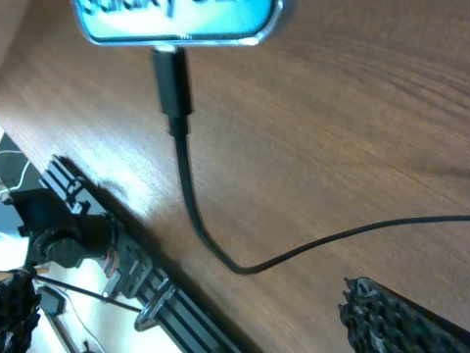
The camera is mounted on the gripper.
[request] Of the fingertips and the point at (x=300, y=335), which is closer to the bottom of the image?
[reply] the point at (x=300, y=335)
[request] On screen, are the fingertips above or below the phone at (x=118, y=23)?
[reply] below
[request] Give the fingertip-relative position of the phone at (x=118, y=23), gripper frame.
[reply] 1.9 centimeters left, 7.3 centimeters up, 2.4 centimeters forward
